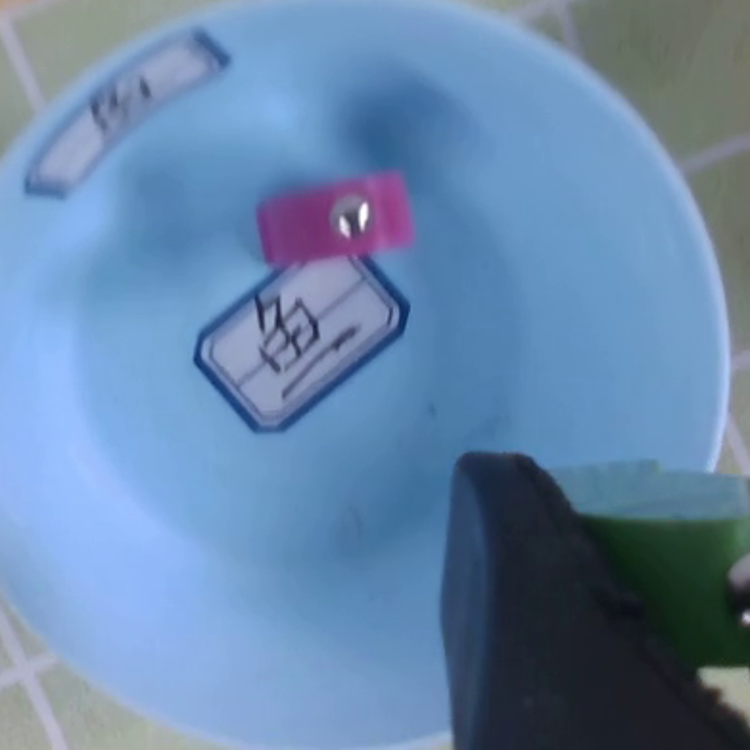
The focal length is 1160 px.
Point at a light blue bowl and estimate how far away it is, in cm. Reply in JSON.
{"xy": [213, 538], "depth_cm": 22.0}
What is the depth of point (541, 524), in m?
0.096
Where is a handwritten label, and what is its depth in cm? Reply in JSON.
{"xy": [321, 319], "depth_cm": 21.9}
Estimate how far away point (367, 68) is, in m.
0.197
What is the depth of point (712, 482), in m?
0.116
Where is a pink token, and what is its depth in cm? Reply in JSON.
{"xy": [355, 217], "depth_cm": 17.9}
